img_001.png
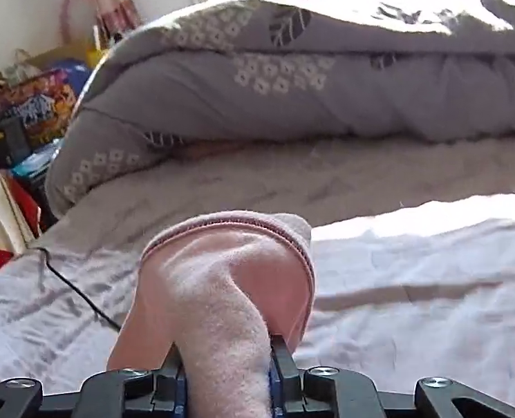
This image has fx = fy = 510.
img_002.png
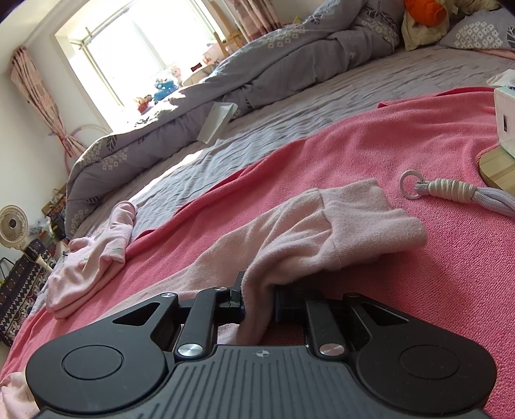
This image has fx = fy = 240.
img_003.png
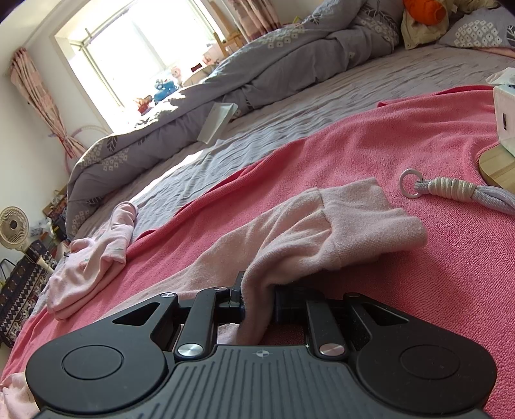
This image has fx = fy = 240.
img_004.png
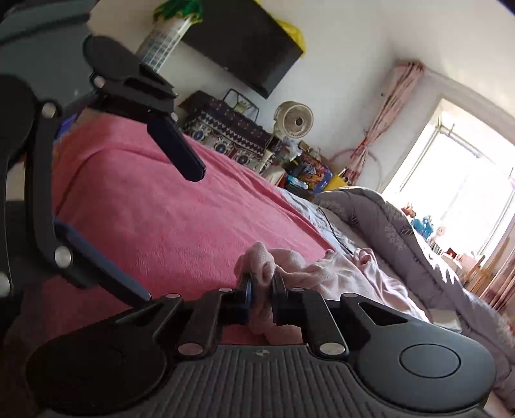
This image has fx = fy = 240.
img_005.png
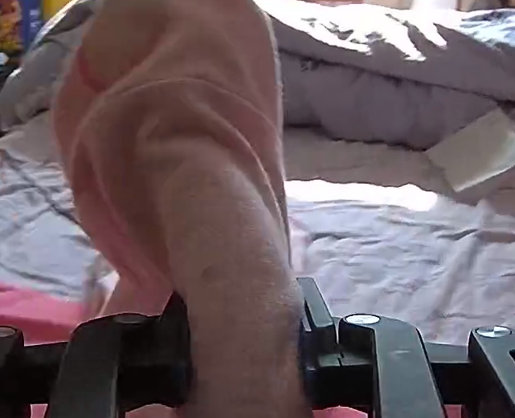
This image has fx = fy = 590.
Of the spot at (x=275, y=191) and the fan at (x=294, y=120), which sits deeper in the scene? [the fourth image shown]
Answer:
fan at (x=294, y=120)
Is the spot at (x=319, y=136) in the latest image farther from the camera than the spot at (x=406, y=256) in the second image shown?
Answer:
Yep
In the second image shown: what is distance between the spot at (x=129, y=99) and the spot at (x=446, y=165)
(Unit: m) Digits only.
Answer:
3.301
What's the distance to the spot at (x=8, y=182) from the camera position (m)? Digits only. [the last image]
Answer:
0.762
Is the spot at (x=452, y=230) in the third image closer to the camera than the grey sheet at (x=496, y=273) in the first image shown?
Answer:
Yep
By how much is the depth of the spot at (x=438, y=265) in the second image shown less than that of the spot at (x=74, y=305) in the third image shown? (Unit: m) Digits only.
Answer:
0.159
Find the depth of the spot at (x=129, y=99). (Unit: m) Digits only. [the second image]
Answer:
2.442
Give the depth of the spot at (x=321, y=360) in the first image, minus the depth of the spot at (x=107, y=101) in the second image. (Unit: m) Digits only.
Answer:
-1.779
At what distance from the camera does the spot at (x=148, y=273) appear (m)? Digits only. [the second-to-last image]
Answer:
0.161
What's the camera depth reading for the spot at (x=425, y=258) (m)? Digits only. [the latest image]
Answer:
0.628
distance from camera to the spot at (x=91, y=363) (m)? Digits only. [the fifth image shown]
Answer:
0.082
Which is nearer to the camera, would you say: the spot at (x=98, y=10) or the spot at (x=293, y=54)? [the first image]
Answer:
spot at (x=293, y=54)
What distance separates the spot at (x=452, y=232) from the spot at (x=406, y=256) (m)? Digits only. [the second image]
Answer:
0.037
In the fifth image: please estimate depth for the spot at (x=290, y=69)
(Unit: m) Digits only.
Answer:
0.959
